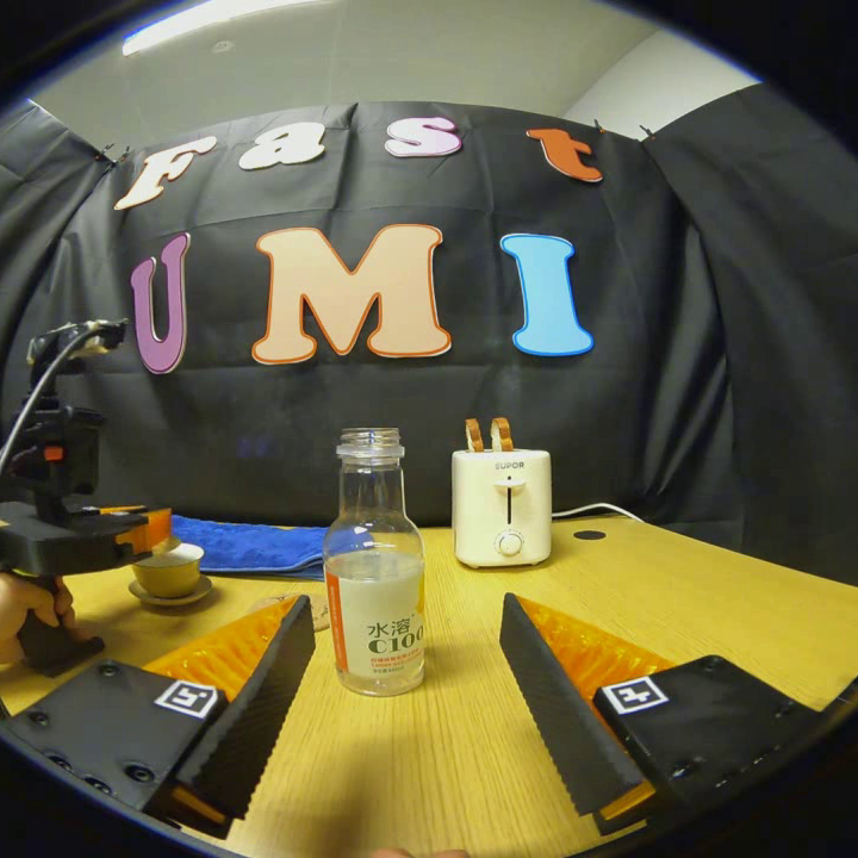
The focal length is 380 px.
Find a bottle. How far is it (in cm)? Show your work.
Position in the image: (373, 540)
Edges: (324, 562), (423, 561)
Size in the image = √((423 - 324)² + (562 - 561)²) = 99 px
True size ≈ 5.8 cm
Depth = focal length × true size / size in the image = 380 × 5.8 / 99 = 22.3 cm
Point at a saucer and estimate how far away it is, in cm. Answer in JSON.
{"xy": [203, 585], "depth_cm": 33.5}
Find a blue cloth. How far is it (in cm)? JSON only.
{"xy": [250, 549], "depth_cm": 45.7}
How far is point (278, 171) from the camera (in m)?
0.651
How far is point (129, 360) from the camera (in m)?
0.645
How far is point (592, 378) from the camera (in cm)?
67.3
